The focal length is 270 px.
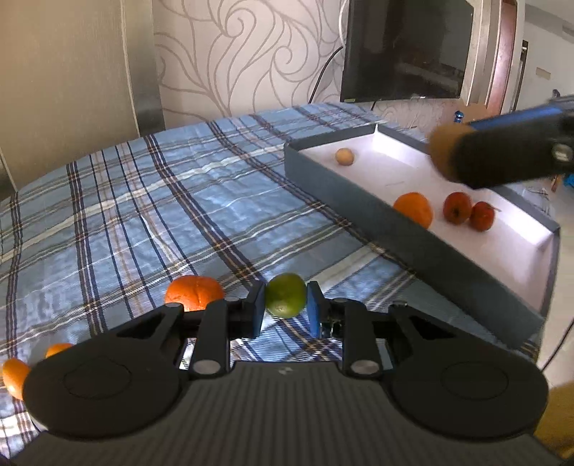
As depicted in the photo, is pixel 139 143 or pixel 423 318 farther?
pixel 139 143

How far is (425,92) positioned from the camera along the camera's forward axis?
0.86 metres

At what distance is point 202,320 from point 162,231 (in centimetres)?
17.9

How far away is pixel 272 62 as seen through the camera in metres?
0.56

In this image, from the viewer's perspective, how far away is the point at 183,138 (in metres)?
0.37

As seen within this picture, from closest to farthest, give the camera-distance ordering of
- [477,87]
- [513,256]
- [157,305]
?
[157,305], [513,256], [477,87]

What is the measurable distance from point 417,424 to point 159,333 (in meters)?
0.07

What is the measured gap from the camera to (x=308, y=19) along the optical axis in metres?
0.53

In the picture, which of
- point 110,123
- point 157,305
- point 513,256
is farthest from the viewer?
point 110,123

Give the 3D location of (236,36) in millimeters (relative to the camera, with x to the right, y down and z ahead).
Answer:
(-108, -412, 471)

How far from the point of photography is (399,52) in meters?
0.66

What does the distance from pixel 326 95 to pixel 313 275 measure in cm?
65.8

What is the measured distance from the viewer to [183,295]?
6.04 inches

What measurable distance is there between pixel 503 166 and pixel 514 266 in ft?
0.73

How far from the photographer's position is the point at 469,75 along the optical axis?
1.20 metres

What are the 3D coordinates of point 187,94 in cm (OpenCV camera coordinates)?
(-20.9, -27.8, 49.3)

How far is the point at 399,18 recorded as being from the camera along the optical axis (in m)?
0.57

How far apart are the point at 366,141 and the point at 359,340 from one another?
349 mm

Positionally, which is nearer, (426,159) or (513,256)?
(513,256)

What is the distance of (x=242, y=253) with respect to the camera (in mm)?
221

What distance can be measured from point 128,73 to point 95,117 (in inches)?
3.79

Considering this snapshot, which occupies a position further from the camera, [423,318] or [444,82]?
[444,82]

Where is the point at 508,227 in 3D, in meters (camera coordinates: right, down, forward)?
(0.269, 0.002, 0.242)
